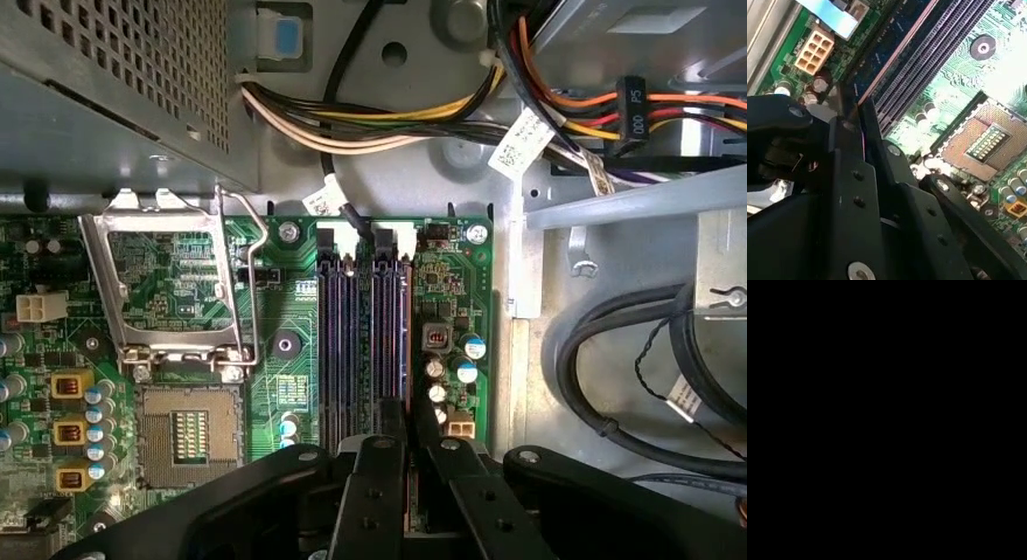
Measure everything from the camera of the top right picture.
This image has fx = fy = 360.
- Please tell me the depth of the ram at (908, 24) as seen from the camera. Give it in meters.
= 0.133
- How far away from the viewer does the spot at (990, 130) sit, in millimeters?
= 194
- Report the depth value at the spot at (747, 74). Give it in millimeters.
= 170
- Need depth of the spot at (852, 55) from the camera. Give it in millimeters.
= 159
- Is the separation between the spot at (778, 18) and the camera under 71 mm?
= no
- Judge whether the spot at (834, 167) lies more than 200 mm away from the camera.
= no
